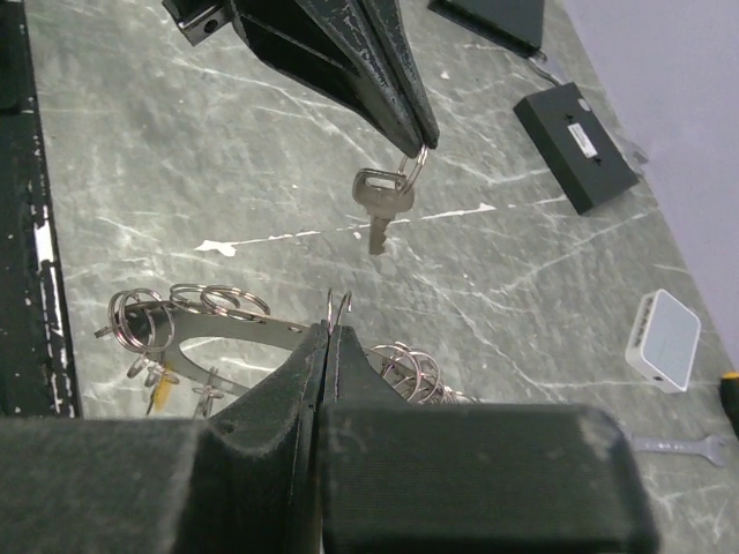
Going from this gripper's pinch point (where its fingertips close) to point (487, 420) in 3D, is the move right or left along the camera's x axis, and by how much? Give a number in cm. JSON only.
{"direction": "right", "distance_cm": 1.9}

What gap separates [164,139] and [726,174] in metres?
0.64

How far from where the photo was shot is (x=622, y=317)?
1.927ft

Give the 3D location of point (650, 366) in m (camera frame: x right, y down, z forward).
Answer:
(0.306, 0.098, 0.554)

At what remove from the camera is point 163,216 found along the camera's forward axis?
42.2 centimetres

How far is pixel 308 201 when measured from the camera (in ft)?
1.57

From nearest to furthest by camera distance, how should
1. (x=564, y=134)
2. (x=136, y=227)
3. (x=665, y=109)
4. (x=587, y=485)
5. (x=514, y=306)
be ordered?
(x=587, y=485)
(x=136, y=227)
(x=514, y=306)
(x=564, y=134)
(x=665, y=109)

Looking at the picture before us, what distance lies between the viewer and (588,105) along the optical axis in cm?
65.5

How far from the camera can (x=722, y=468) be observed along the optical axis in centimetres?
56.8

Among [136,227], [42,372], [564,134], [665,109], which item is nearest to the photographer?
[42,372]

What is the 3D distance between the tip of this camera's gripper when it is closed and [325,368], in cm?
4.2

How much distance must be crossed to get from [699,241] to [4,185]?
2.491ft

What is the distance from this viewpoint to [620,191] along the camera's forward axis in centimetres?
62.4

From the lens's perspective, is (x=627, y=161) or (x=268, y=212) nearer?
(x=268, y=212)

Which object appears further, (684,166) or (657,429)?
(684,166)

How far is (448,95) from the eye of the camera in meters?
0.60

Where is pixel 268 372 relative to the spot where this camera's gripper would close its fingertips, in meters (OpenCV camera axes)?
(-0.073, 0.061, 0.264)

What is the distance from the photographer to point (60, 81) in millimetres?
426

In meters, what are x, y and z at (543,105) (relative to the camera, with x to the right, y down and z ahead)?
(0.213, -0.211, 0.621)

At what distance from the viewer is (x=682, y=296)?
64.0cm

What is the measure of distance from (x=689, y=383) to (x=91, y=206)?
657 millimetres

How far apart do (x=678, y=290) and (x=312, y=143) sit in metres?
0.49

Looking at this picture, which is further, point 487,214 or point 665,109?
point 665,109

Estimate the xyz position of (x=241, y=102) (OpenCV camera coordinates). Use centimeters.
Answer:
(-12.6, -17.3, 48.8)

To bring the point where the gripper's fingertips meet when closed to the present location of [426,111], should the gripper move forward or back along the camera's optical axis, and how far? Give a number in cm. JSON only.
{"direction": "forward", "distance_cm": 2.8}

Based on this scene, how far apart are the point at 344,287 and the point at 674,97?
51.4 centimetres

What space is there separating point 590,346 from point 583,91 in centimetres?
37.1
